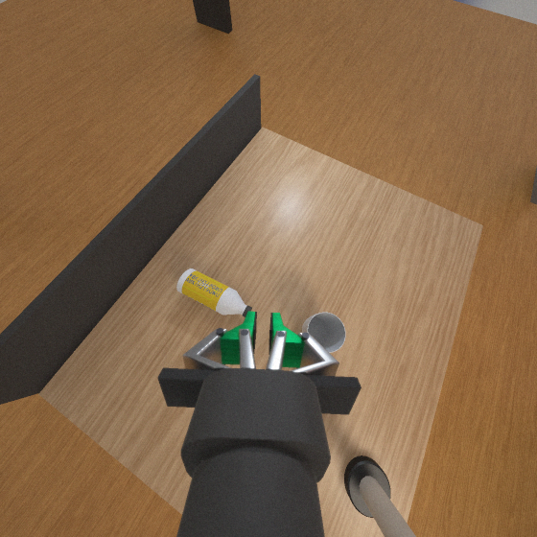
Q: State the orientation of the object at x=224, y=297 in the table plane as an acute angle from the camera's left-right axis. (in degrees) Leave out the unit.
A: 26
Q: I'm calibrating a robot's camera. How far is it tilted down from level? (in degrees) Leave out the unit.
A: 72
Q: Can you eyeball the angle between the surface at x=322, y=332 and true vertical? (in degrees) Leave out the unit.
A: 89
